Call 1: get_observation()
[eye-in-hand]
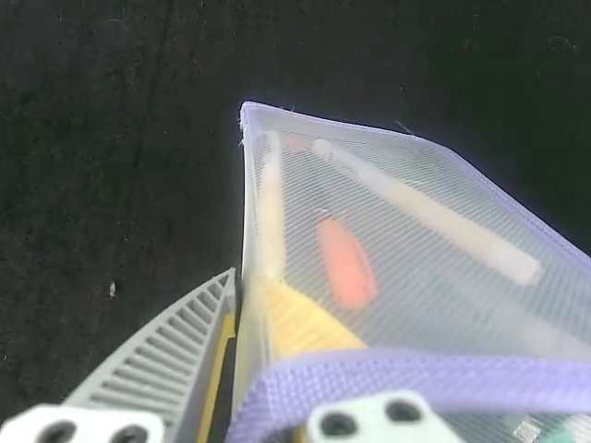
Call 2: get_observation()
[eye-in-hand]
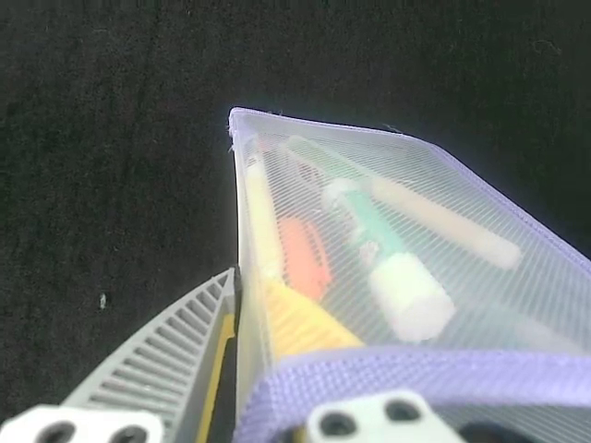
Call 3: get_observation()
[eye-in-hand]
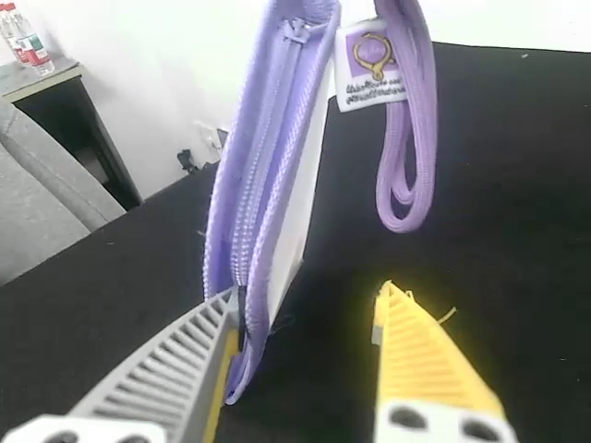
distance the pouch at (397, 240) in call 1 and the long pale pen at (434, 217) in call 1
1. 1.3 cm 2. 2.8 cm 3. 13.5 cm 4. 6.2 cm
2. 2.8 cm
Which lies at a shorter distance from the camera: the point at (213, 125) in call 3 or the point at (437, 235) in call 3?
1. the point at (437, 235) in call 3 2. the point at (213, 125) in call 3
1. the point at (437, 235) in call 3
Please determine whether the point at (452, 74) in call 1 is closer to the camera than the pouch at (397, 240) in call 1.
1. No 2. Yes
1. No
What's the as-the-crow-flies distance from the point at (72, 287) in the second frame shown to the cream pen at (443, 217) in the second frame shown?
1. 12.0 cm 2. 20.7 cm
2. 20.7 cm
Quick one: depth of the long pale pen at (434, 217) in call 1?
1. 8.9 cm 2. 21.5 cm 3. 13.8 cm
2. 21.5 cm
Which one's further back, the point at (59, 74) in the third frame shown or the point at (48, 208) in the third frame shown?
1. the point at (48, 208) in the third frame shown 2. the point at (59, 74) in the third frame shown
2. the point at (59, 74) in the third frame shown
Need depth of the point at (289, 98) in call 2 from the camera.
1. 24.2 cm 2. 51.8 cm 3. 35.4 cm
1. 24.2 cm
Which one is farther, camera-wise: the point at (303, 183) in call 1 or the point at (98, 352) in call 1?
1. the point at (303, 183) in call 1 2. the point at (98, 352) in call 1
2. the point at (98, 352) in call 1
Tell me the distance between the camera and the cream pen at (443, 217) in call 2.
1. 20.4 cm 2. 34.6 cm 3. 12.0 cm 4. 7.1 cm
1. 20.4 cm
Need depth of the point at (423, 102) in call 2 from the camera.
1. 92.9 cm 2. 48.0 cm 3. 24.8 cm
3. 24.8 cm
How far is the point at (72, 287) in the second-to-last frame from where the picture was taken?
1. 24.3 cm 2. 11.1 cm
1. 24.3 cm
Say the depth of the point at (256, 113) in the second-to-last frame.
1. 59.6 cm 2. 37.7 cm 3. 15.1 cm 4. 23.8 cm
4. 23.8 cm
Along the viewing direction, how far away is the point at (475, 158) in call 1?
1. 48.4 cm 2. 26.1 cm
2. 26.1 cm
